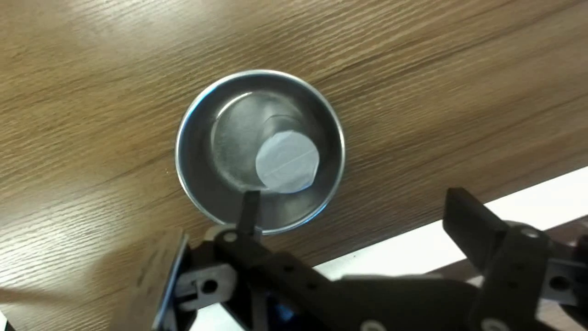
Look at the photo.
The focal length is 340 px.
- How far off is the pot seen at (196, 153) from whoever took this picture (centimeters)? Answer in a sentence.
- I'd say 26.8 cm.
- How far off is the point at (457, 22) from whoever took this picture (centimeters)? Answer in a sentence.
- I'd say 26.2 cm.
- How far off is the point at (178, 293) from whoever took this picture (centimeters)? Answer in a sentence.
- I'd say 10.5 cm.
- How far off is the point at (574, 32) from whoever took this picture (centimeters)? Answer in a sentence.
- I'd say 27.0 cm.
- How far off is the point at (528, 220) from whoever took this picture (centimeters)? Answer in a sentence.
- I'd say 31.8 cm.
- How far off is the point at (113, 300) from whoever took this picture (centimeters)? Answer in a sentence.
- I'd say 31.4 cm.
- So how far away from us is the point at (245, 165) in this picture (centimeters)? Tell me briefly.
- About 28.0 cm.
